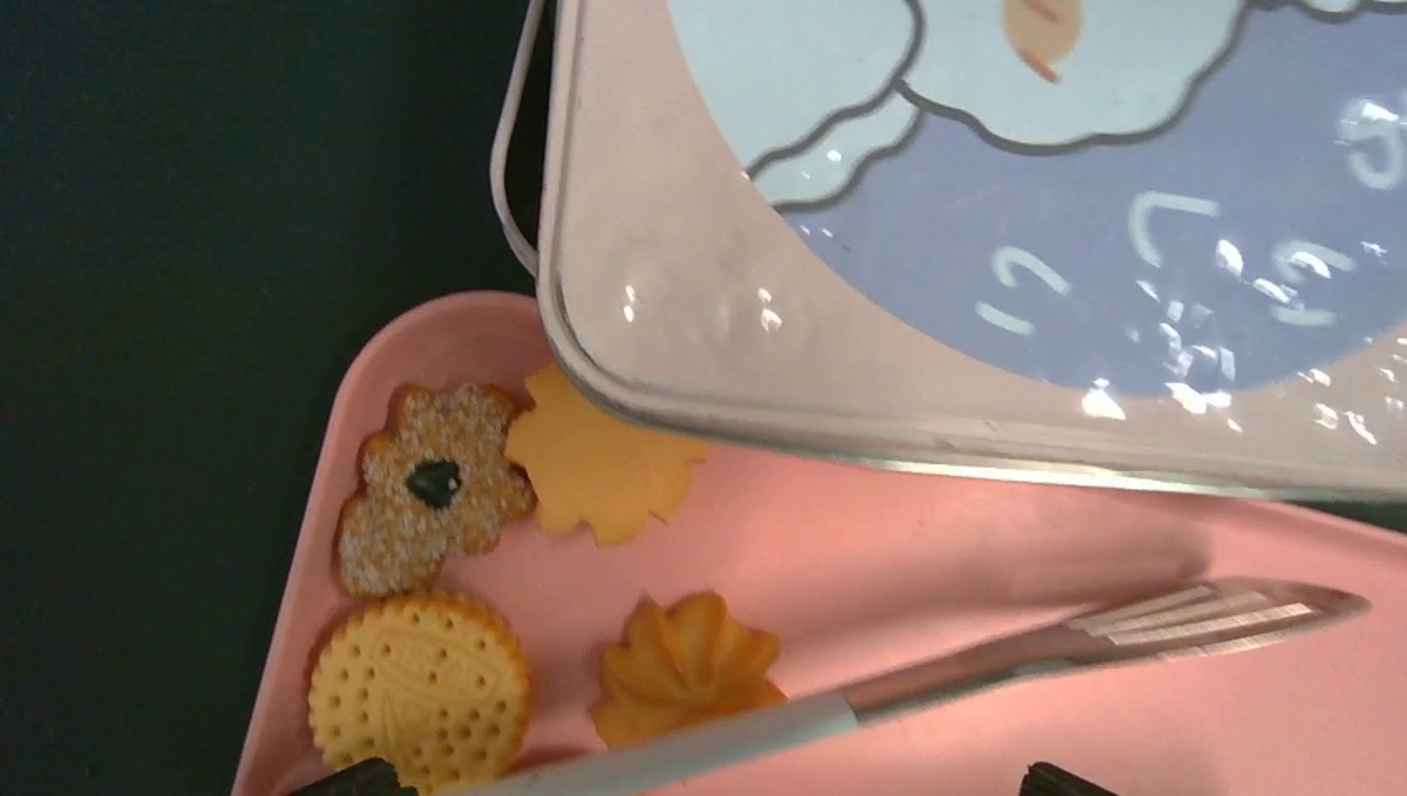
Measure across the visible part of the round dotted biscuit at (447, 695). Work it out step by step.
Physical span ≈ 4.8 cm
Opposite edges: (318, 656), (527, 720)
Span in the image = √((527 - 318)² + (720 - 656)²) = 219 px
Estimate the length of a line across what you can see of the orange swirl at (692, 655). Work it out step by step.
Physical span ≈ 4.2 cm
Opposite edges: (599, 682), (771, 633)
Span in the image = √((771 - 599)² + (682 - 633)²) = 179 px
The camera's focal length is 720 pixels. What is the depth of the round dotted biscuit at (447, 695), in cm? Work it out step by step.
Depth = focal length × physical span / span in the image = 720 × 4.8 / 219 = 15.8 cm
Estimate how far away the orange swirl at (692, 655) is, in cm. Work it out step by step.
Depth = focal length × physical span / span in the image = 720 × 4.2 / 179 = 16.9 cm
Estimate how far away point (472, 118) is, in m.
0.17
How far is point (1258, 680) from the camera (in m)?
0.19
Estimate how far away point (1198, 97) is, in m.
0.12
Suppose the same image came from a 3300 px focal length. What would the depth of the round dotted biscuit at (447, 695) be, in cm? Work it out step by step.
Depth = focal length × physical span / span in the image = 3300 × 4.8 / 219 = 72.3 cm
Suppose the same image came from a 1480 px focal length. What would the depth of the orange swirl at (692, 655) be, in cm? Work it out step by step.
Depth = focal length × physical span / span in the image = 1480 × 4.2 / 179 = 34.7 cm
